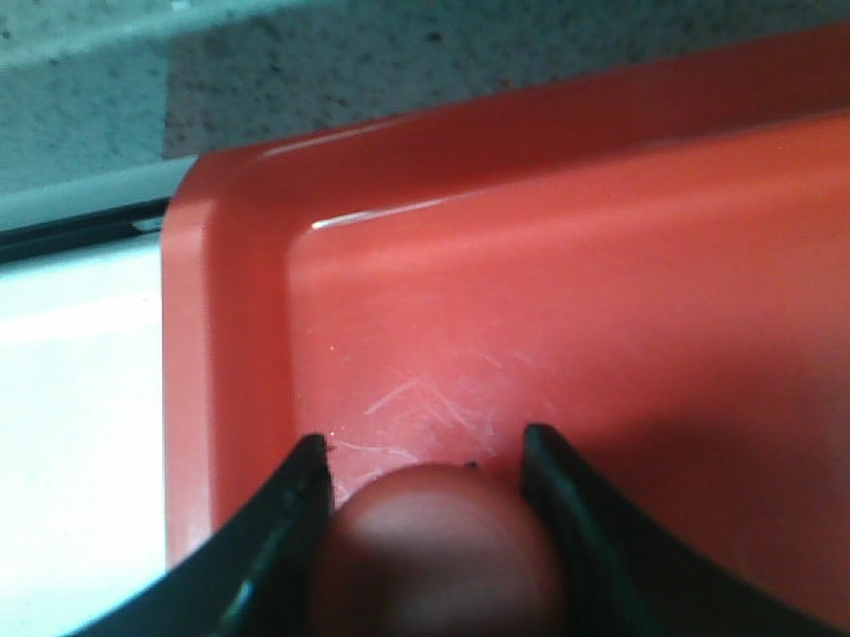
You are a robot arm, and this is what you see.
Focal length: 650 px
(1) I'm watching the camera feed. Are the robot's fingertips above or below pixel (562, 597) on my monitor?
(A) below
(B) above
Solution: B
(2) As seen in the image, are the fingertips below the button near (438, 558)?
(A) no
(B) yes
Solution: A
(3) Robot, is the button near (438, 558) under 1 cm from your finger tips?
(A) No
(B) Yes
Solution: A
